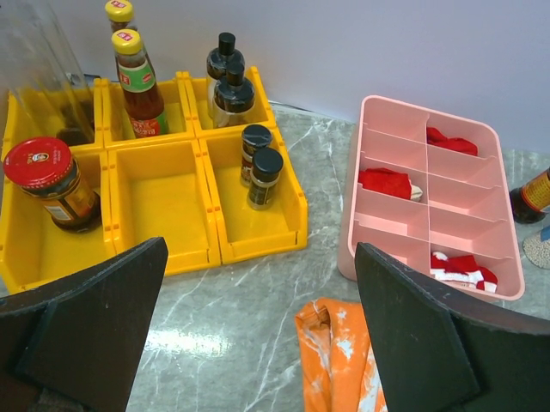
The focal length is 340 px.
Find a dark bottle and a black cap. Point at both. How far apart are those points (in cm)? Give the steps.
Dark bottle: at (234, 90), depth: about 47.4 cm
Black cap: at (266, 159), depth: about 43.8 cm
Offset in the image plane: about 11.3 cm
Depth offset = 47.4 - 43.8 = 3.6 cm
Distance = sqrt(offset in the image plane^2 + depth offset^2) = sqrt(11.3^2 + 3.6^2) = 11.9 cm
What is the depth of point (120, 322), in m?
0.11
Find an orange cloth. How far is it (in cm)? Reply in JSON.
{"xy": [339, 365], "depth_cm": 38.5}
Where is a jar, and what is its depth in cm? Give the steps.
Location: (40, 165)
Edge pixels: (40, 202), (77, 164)
Apparent span = sqrt((77 - 40)^2 + (202 - 164)^2) = 53 px
Actual span: about 5.9 cm
Depth = focal length * actual span / apparent span = 340 * 5.9 / 53 = 37.8 cm
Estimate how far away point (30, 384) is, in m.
0.07
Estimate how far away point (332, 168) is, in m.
0.58
